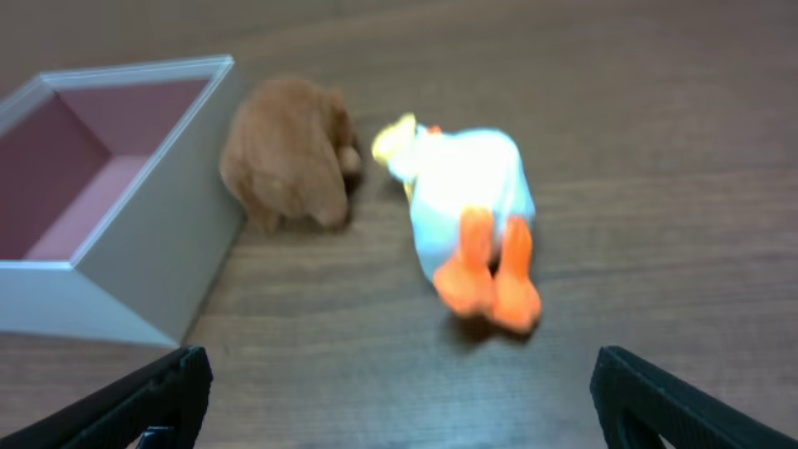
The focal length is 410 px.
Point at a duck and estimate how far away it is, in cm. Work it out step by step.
Position in the image: (458, 168)
Endpoints: (415, 245), (530, 195)
Size in pixels = sqrt((530 - 415)^2 + (245 - 195)^2) = 125 px
Real size ≈ 7.0 cm
Distance from the camera = focal length * real size / size in pixels = 410 * 7.0 / 125 = 23.0 cm
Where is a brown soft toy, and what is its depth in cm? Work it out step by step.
Position in the image: (289, 156)
Endpoints: (285, 79), (293, 217)
Size in pixels = sqrt((293 - 285)^2 + (217 - 79)^2) = 138 px
Real size ≈ 9.7 cm
Distance from the camera = focal length * real size / size in pixels = 410 * 9.7 / 138 = 28.8 cm
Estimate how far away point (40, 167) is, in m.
0.341
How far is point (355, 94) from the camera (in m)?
0.418
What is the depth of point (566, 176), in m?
0.297
